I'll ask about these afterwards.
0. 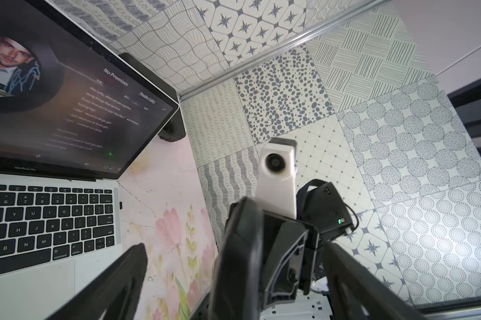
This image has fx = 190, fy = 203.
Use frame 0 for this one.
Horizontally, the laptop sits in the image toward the left.
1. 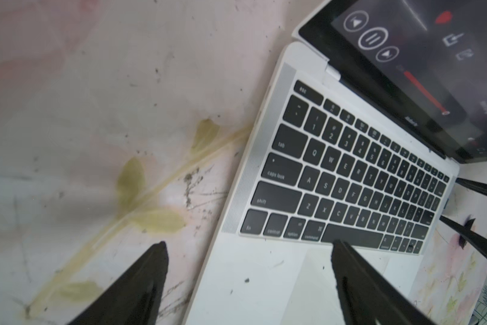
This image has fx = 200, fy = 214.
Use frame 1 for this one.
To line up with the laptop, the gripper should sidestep right.
